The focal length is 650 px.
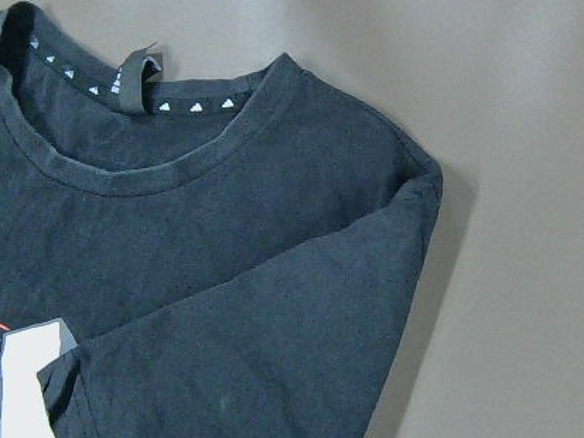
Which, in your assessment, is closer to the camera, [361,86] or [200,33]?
[361,86]

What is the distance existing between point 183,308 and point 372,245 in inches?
4.33

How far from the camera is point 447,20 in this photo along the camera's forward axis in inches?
14.58

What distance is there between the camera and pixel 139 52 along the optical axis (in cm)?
40.5

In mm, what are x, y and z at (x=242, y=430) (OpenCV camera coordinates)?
(-24, 104, 321)

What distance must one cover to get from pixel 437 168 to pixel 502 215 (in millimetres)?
41

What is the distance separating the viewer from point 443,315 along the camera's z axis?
321mm

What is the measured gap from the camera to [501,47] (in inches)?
14.04

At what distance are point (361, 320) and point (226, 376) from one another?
0.07 m

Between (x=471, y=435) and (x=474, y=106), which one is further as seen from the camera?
(x=474, y=106)

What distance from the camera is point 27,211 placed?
0.41 m

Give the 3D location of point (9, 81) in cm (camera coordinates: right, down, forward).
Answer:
(-18.2, -8.9, 43.2)

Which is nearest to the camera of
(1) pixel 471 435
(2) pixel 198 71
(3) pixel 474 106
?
(1) pixel 471 435

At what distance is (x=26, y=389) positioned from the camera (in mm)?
368

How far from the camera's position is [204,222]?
36.9cm

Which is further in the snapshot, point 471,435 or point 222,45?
point 222,45

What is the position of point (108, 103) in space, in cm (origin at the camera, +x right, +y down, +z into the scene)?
(-11.2, -7.1, 40.8)

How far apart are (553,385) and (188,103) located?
25.0 cm

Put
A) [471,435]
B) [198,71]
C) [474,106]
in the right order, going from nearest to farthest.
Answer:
[471,435] → [474,106] → [198,71]

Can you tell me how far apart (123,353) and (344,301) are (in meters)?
0.13

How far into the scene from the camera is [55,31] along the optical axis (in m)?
0.44

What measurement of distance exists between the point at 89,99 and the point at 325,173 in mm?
163

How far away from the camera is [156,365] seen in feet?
1.14
